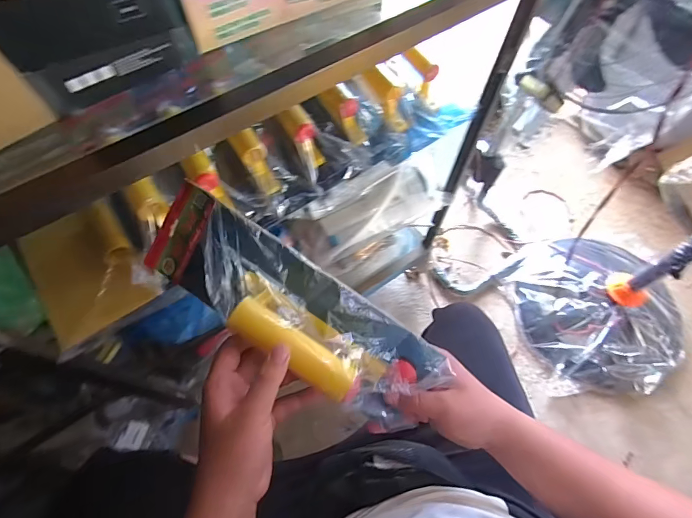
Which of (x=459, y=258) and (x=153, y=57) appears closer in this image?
(x=153, y=57)

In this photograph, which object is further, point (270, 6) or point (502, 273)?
point (502, 273)

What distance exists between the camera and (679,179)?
2.257 feet

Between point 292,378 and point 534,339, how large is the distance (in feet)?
3.308

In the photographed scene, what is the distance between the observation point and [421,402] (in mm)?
382

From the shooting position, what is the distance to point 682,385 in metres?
1.087

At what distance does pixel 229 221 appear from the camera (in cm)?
40.3

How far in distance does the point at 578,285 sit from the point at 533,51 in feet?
2.366

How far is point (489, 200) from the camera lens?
4.341 feet

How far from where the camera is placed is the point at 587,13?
63.8cm

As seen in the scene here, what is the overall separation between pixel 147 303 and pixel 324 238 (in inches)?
14.41

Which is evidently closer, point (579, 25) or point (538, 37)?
point (579, 25)

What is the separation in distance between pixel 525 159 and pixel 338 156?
1.161 metres

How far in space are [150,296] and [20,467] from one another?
2.090ft

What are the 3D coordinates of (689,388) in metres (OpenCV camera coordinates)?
(0.969, 0.365, 1.091)

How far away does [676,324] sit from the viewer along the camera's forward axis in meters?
1.126

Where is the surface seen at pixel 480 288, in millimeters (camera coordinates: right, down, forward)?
(422, 92, 1208)

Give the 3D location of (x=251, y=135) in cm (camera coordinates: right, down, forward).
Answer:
(-13.1, -17.3, 53.8)

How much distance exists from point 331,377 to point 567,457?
23.4cm

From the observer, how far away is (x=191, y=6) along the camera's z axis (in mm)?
332

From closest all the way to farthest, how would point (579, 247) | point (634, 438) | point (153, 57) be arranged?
point (153, 57) → point (634, 438) → point (579, 247)

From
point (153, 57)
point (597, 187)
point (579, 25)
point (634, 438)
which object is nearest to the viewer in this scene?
point (153, 57)

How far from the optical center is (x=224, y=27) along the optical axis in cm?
35.9
